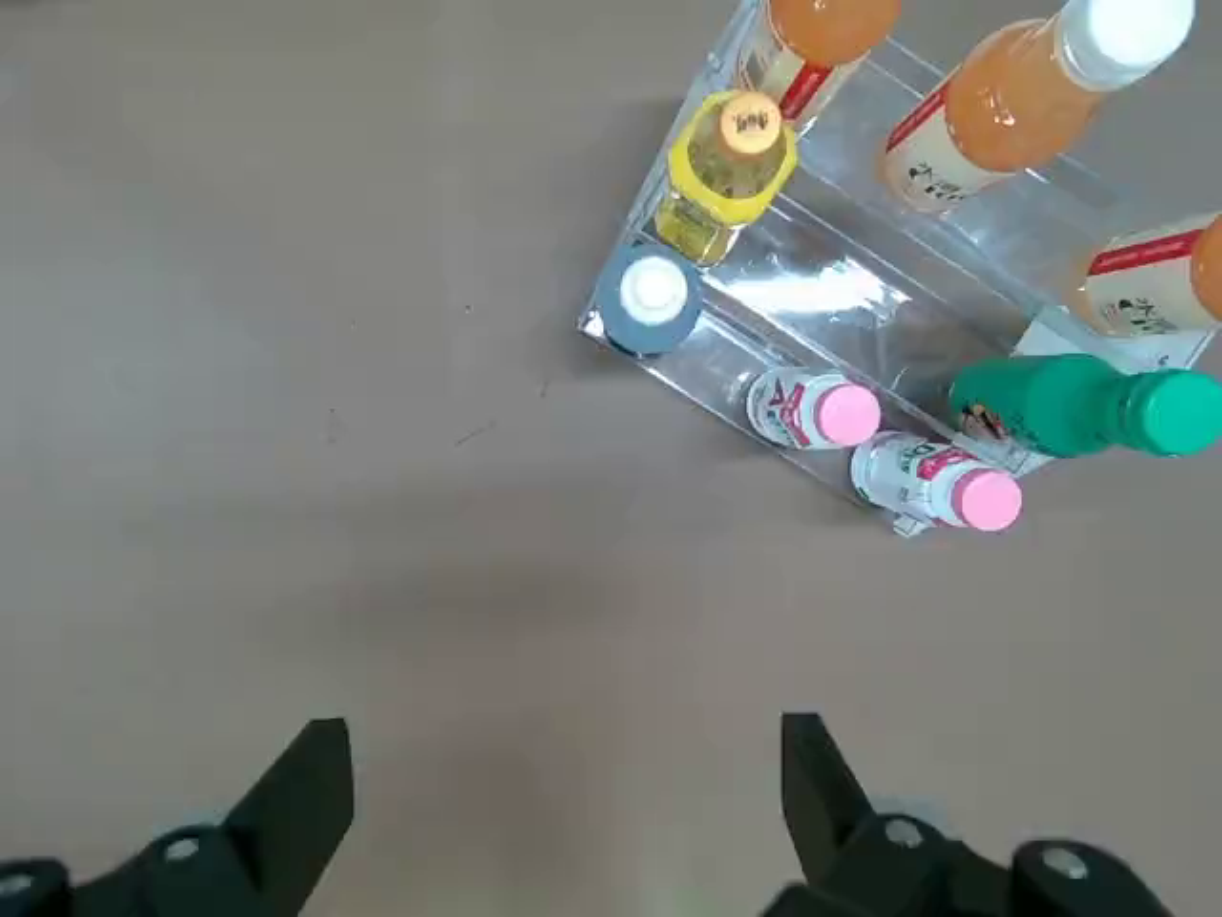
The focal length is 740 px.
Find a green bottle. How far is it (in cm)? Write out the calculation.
Position in the image: (1081, 407)
Edges: (1084, 354), (1084, 453)
Apparent size = 453 - 354 = 99 px
True size ≈ 6.1 cm
Depth = focal length * true size / apparent size = 740 * 6.1 / 99 = 45.6 cm
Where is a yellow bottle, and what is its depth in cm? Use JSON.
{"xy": [726, 172], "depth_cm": 36.7}
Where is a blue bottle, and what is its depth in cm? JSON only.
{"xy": [648, 306], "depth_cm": 43.6}
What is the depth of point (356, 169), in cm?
63.8
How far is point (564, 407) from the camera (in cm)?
66.2
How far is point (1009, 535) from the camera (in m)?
0.68
